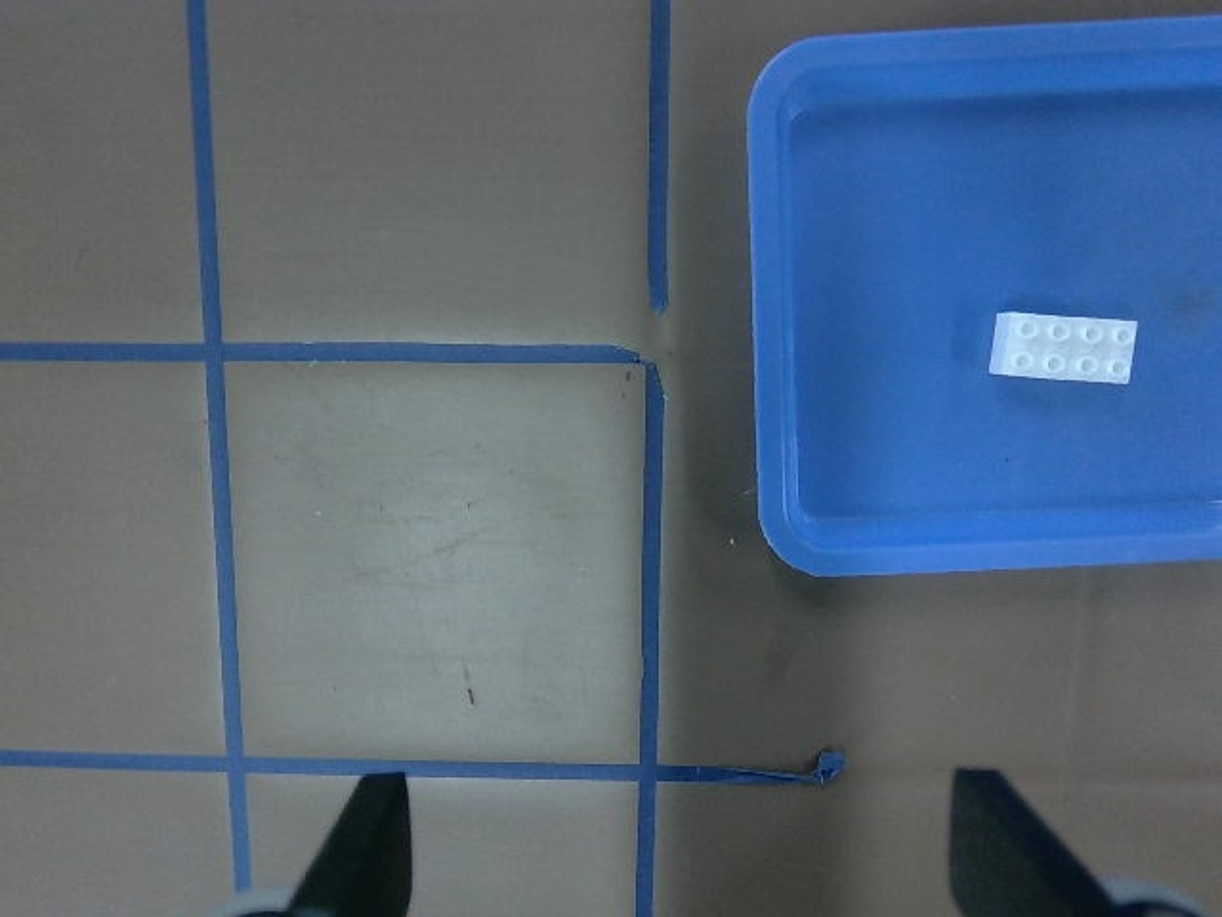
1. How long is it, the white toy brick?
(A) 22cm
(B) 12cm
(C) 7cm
C
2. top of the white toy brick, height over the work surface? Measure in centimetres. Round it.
2cm
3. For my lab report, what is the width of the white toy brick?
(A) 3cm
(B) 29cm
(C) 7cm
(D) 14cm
A
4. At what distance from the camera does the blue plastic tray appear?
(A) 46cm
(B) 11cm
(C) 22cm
A
